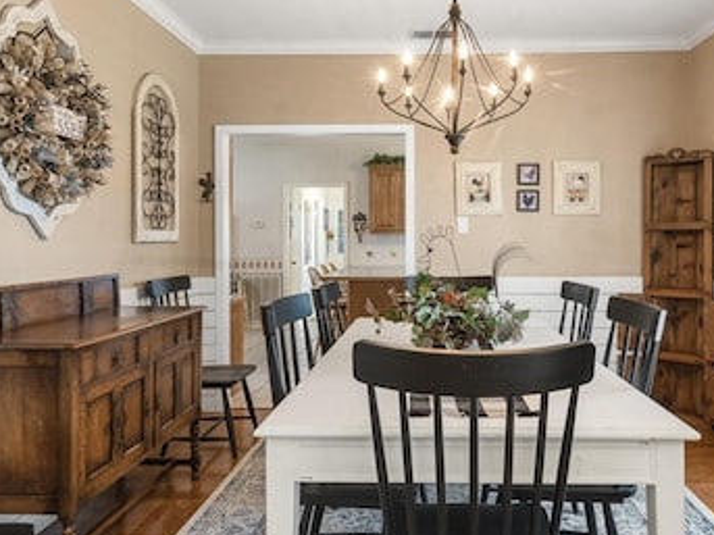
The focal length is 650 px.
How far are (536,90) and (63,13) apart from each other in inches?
122

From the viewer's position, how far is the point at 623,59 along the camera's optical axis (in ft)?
15.1

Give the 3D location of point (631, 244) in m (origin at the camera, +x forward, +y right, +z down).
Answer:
(4.64, 2.04, -0.17)

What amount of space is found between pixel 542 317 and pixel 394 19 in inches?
93.0

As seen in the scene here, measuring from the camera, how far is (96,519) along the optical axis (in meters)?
3.09

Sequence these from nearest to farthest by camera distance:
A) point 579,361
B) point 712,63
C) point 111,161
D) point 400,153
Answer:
point 579,361 < point 111,161 < point 712,63 < point 400,153

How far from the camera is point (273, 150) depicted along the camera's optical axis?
921 cm

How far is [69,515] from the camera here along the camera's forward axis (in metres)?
2.30

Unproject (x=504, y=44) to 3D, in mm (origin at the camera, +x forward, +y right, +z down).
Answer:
(4632, 1089, -1627)

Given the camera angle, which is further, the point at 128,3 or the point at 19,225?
the point at 128,3

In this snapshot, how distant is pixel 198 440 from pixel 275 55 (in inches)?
112

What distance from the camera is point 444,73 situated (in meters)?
4.74

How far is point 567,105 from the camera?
467 centimetres

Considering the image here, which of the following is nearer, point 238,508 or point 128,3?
point 238,508

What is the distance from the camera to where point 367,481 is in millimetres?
1632

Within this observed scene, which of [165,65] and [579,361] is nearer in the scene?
[579,361]

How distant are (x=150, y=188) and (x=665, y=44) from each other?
3.71 m

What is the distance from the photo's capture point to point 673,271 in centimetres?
454

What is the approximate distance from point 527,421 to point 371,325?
5.75ft

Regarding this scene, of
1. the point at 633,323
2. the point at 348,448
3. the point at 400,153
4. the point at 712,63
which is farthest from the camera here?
the point at 400,153

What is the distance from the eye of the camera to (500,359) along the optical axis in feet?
4.37

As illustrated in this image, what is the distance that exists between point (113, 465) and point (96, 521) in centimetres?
66

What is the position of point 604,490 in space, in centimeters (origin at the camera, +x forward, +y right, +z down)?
(193, 76, 68)
